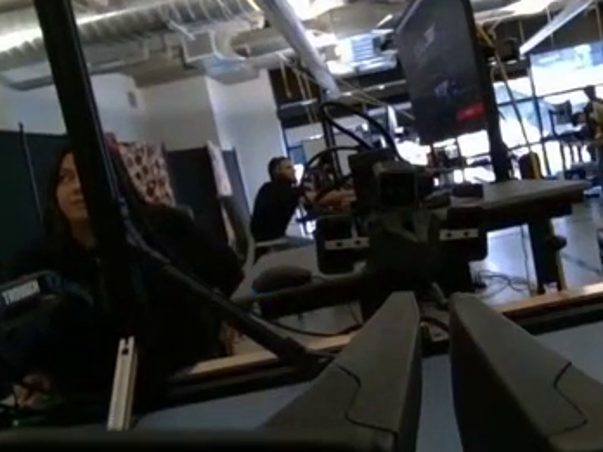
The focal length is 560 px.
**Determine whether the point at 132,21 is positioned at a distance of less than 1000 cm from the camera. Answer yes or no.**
yes

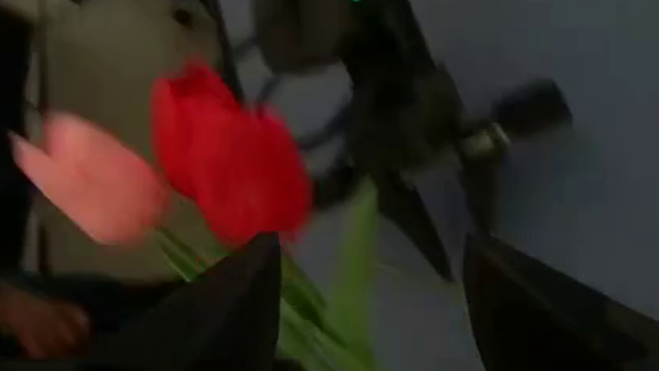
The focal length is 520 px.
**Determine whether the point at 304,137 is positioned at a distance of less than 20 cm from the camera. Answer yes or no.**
no

